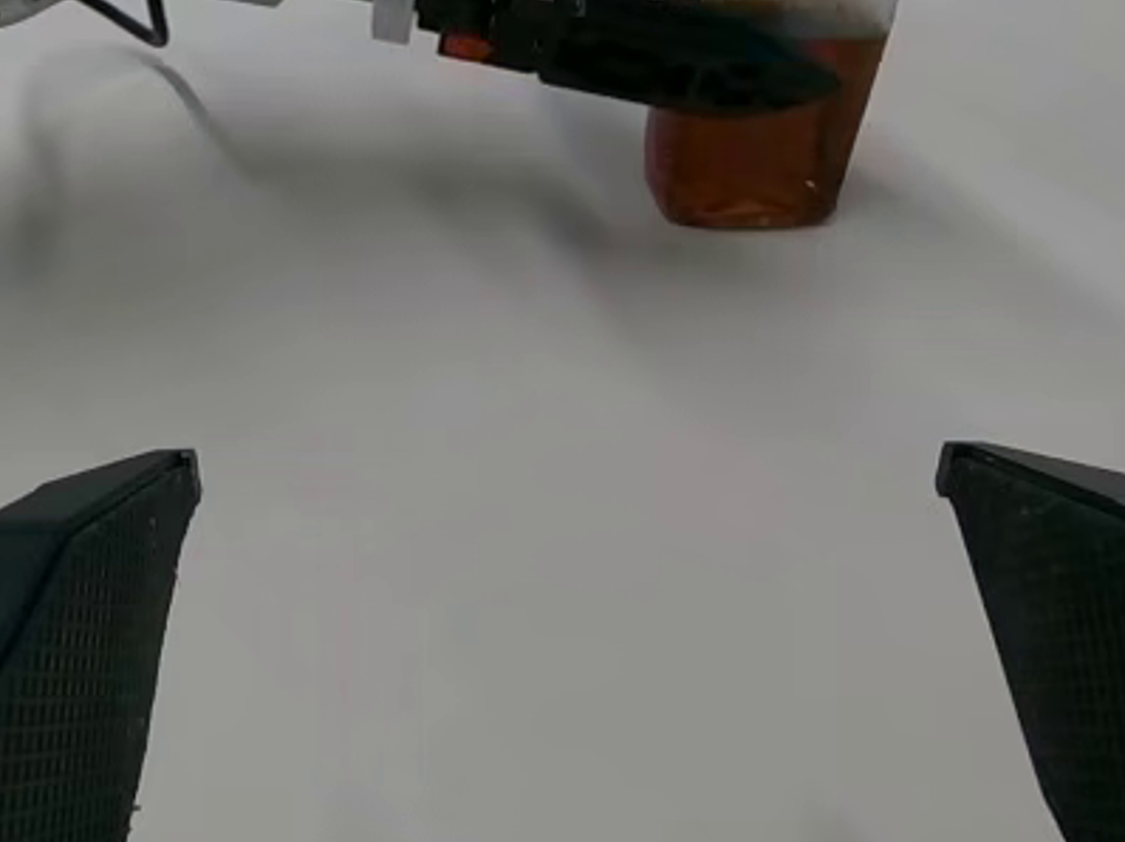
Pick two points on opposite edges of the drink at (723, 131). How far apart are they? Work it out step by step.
Actual span ≈ 5.9 cm
Endpoints: (648, 131), (857, 131)
Span in pixels = 857 − 648 = 209 px
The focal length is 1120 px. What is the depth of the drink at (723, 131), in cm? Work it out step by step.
Distance = focal length × actual span / span in pixels = 1120 × 5.9 / 209 = 31.6 cm
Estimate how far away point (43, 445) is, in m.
0.274
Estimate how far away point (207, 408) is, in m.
0.282
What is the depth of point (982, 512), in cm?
9.7
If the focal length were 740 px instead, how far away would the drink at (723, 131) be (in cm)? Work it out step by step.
Distance = focal length × actual span / span in pixels = 740 × 5.9 / 209 = 20.9 cm
